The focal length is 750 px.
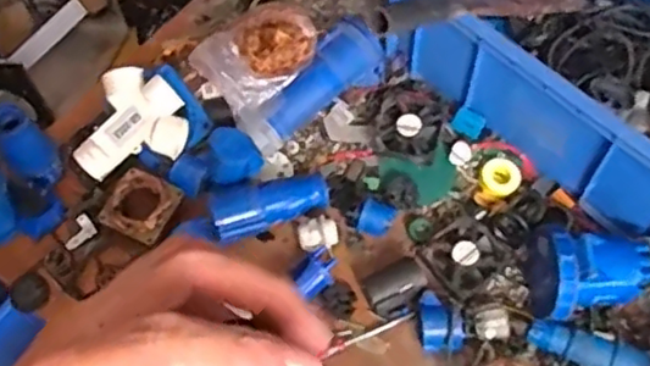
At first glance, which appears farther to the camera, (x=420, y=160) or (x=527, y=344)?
(x=420, y=160)

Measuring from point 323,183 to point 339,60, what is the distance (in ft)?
0.525

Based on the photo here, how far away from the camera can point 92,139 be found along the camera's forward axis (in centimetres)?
93.7

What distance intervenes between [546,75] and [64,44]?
979 millimetres

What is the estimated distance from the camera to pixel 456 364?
0.863 metres

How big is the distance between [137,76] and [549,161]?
519mm

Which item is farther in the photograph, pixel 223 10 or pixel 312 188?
pixel 223 10

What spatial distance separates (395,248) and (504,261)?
0.430 ft

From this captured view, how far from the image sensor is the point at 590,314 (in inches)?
34.58

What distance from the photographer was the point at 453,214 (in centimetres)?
94.4

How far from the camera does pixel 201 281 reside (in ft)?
0.768

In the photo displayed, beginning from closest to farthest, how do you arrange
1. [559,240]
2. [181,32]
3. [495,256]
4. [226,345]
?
[226,345] < [559,240] < [495,256] < [181,32]

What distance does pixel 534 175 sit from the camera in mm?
948

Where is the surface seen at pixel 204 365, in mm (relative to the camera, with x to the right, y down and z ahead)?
(-33, 50, 204)

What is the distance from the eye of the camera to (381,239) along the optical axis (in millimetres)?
936

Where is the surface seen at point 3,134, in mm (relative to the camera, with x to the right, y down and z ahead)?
(-381, -57, 885)

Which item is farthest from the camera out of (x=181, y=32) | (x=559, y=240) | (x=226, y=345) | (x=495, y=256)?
(x=181, y=32)

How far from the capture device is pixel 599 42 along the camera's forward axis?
97.5 centimetres

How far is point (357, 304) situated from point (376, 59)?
32.0cm

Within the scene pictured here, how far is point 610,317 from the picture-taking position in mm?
877

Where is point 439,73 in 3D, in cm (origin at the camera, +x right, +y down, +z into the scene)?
(15.5, -14.7, 103.0)

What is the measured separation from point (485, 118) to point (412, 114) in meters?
0.096

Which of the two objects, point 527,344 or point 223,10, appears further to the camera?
point 223,10
